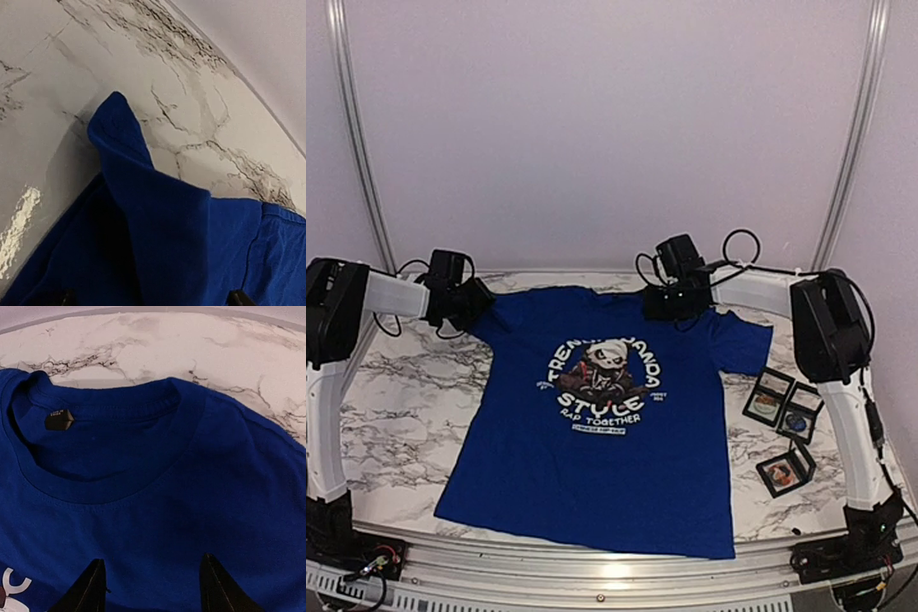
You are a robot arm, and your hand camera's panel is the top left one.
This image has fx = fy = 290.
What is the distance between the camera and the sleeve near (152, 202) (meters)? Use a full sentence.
The range from the camera to the sleeve near (152, 202) is 0.109 meters.
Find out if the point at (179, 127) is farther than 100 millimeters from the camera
Yep.
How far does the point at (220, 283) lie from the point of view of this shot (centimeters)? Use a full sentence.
The point at (220, 283) lies at roughly 16.0 centimeters from the camera.
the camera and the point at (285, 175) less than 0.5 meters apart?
Yep.
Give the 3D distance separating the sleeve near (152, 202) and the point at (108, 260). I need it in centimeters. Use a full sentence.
A straight line from the sleeve near (152, 202) to the point at (108, 260) would be 3.4 centimeters long.
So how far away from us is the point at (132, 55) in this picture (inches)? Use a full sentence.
The distance from the camera to the point at (132, 55) is 6.1 inches.
